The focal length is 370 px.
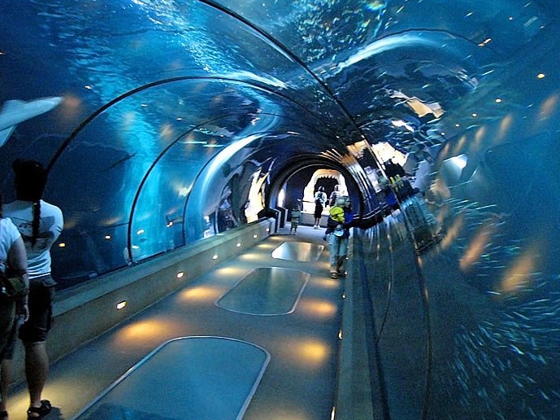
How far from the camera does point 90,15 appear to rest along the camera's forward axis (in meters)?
3.85

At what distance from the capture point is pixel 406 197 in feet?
16.7

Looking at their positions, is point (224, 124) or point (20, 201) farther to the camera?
point (224, 124)

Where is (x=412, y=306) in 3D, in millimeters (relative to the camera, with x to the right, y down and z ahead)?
(1283, 932, 3476)

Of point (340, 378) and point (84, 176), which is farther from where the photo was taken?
point (84, 176)

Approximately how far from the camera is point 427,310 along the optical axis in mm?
2831

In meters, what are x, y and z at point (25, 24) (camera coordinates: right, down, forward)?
(-2.37, -1.73, 3.82)

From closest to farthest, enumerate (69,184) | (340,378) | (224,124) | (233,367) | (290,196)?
(340,378) < (233,367) < (69,184) < (224,124) < (290,196)

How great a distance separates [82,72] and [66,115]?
873 mm

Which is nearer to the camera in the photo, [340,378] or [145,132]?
[340,378]

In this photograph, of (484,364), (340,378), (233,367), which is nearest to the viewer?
(484,364)

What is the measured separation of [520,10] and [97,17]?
3718 millimetres

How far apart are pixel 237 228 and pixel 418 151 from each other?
10.3 m

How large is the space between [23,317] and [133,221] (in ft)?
17.8

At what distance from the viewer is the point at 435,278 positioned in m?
2.89

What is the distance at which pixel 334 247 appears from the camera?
10.5 metres

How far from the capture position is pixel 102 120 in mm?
6038

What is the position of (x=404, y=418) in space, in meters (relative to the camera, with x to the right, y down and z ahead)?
(0.86, 1.43, 2.45)

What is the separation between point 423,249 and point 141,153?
609 cm

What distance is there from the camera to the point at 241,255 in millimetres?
12722

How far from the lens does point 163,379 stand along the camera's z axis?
14.7ft

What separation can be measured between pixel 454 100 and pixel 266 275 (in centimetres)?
798

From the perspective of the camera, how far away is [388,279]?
576cm
